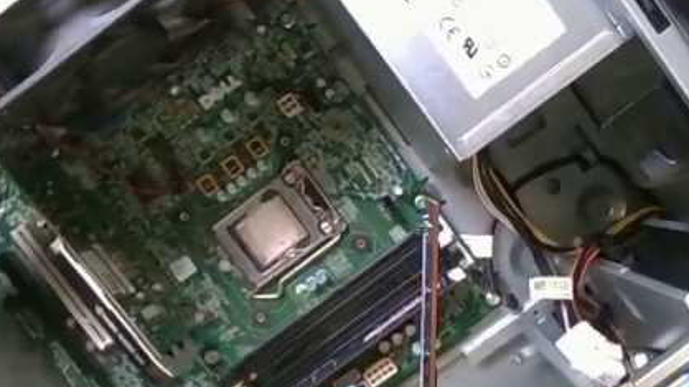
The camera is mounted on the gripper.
Query: In this image, is the processor socket narrower than 1 in?
1: No
2: Yes
Result: 1
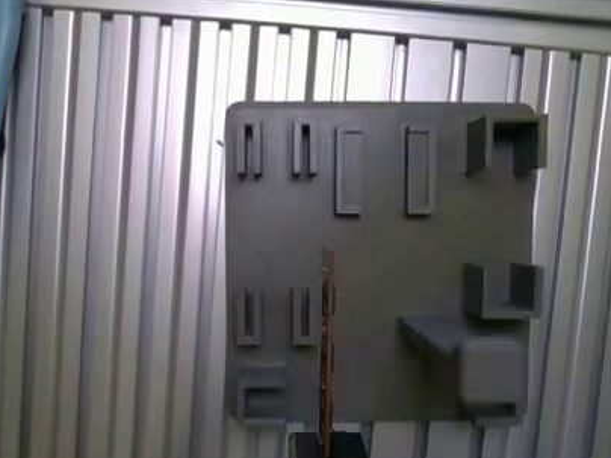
Query: In this image, is the grey holder tray narrower than 10 in?
1: No
2: Yes
Result: 2
